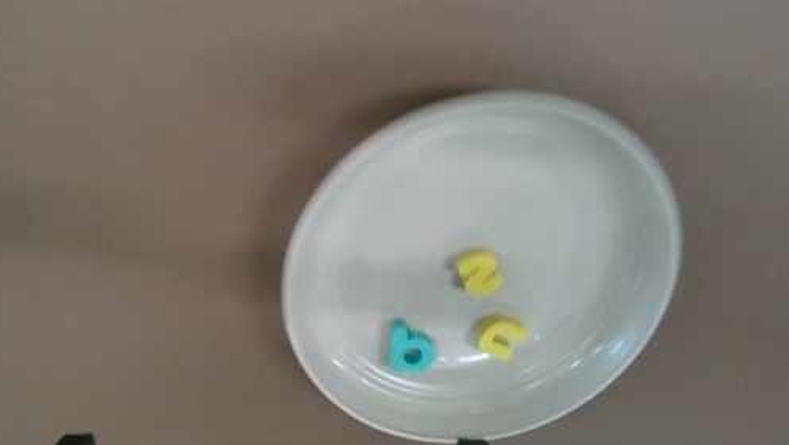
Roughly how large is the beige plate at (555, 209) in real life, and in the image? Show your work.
Actual size ≈ 19.9 cm
Edges: (286, 333), (675, 203)
Apparent size = √((675 - 286)² + (333 - 203)²) = 410 px
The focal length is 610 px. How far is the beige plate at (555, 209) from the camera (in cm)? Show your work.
Distance = focal length × actual size / apparent size = 610 × 19.9 / 410 = 29.6 cm
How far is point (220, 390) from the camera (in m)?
0.357
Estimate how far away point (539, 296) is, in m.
0.331
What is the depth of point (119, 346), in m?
0.341
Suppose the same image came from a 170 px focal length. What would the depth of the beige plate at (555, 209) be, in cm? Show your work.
Distance = focal length × actual size / apparent size = 170 × 19.9 / 410 = 8.3 cm
